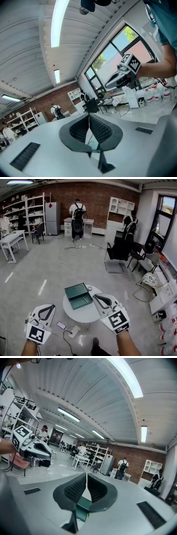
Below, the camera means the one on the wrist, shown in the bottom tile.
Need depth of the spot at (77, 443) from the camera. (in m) 6.463 m
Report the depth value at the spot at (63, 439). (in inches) 222.4 in
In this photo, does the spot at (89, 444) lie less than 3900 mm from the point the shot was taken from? no
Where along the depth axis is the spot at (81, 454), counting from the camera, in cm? 377.4 cm
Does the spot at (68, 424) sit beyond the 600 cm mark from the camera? no
